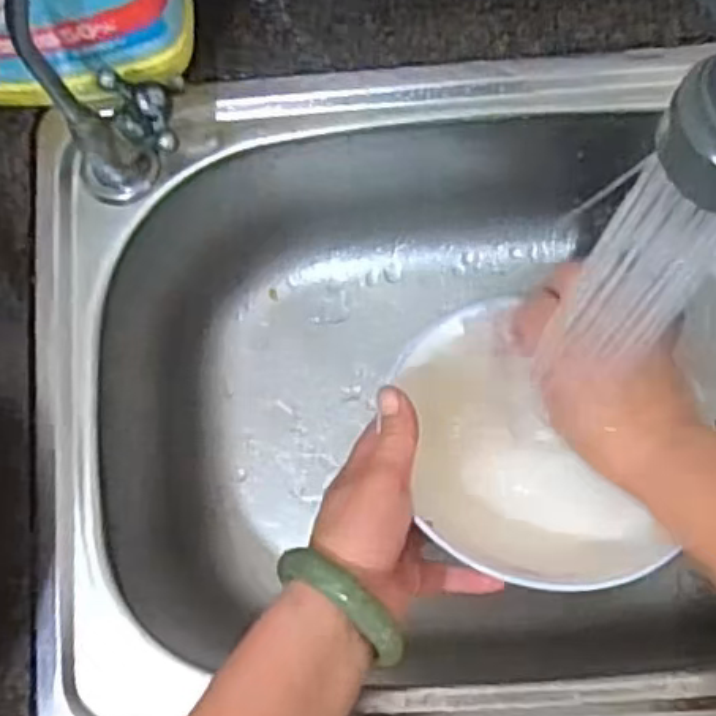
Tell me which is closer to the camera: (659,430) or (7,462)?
(659,430)

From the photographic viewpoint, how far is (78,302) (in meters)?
0.503

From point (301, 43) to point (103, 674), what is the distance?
0.354m

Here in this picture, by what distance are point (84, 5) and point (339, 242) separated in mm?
248

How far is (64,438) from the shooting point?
19.14 inches

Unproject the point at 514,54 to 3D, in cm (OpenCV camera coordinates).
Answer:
(8.8, -16.6, 49.4)

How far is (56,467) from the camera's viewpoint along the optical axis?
0.482m

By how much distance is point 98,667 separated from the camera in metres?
0.459

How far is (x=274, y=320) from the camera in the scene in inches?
24.62

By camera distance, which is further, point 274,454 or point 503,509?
point 274,454

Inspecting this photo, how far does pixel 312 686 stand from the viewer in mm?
360

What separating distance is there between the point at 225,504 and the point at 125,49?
11.34 inches

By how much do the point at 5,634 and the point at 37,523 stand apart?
0.058 meters

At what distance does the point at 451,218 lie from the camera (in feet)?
1.999

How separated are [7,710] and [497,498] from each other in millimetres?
274

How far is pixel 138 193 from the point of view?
521 mm

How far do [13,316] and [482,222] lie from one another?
0.997 ft

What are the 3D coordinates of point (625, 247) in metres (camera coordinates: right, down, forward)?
(0.129, -0.052, 0.417)

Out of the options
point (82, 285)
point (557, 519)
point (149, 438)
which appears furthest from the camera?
point (149, 438)

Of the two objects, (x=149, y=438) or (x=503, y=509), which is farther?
(x=149, y=438)

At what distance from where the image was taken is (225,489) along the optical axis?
603 mm

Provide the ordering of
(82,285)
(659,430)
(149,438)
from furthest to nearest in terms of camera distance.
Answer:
(149,438) > (82,285) > (659,430)

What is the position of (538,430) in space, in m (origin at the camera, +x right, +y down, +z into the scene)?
(0.102, 0.042, 0.486)
